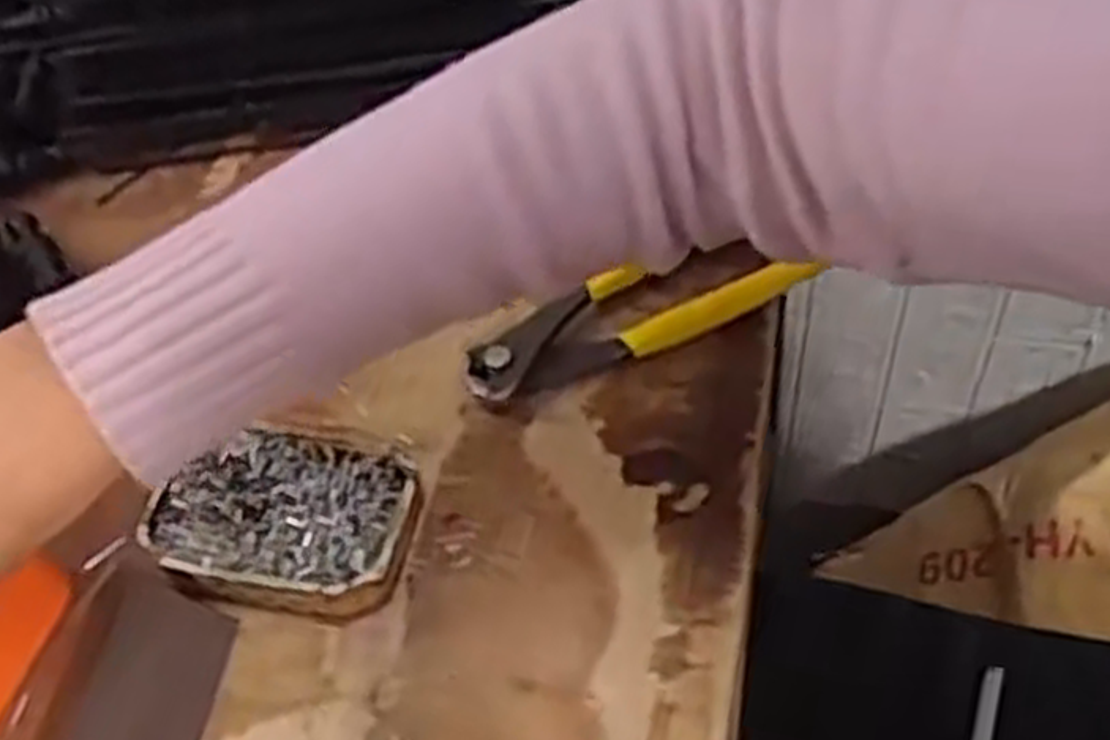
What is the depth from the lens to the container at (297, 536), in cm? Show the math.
Edge pixels: (139, 524), (417, 524)
Real size across the view ~ 9.6 cm
Size in the image = 417 - 139 = 278 px
Focal length ~ 1260 px
Distance from the camera = focal length * real size / size in the image = 1260 * 9.6 / 278 = 43.5 cm
